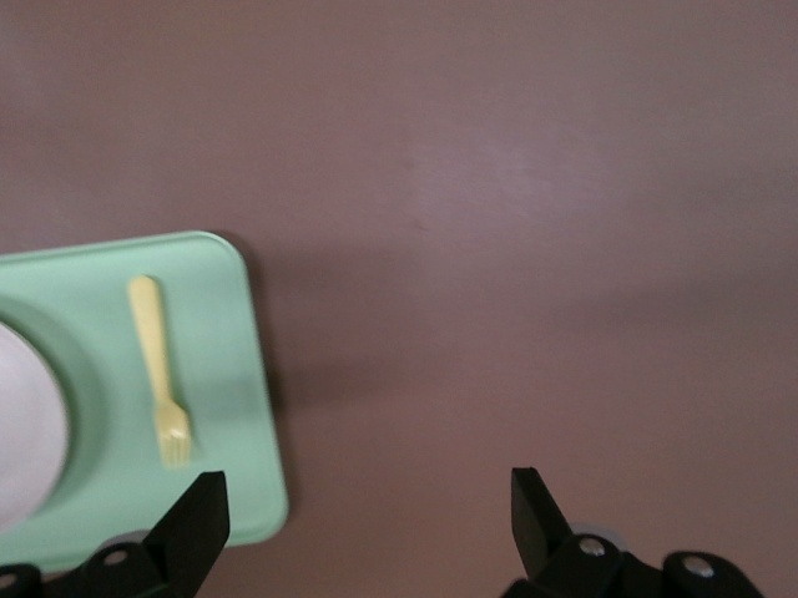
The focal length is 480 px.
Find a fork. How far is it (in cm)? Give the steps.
Position in the image: (172, 429)
Endpoints: (142, 275), (180, 466)
Apparent span = √((180 - 142)² + (466 - 275)²) = 195 px
Actual span ≈ 16.3 cm
Distance from the camera = focal length × actual span / apparent span = 480 × 16.3 / 195 = 40.1 cm
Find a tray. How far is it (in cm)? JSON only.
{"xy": [62, 295], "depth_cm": 38.1}
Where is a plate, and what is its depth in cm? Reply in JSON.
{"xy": [34, 430], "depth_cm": 39.5}
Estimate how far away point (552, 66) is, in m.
0.370
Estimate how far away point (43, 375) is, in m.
0.386
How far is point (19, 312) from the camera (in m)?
0.381
